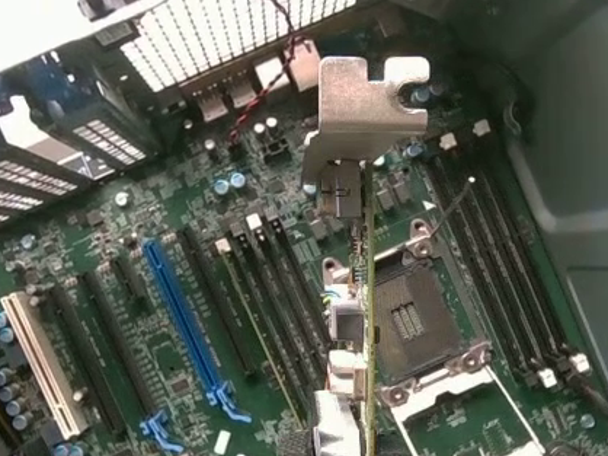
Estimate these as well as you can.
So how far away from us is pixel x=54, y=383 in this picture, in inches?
12.1 in.
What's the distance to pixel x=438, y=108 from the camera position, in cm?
33.6 cm.
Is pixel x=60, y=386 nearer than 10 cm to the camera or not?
No.
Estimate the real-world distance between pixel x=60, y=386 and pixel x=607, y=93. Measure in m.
0.303 m.
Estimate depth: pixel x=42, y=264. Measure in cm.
32.6 cm.
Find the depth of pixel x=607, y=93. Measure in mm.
233 mm.
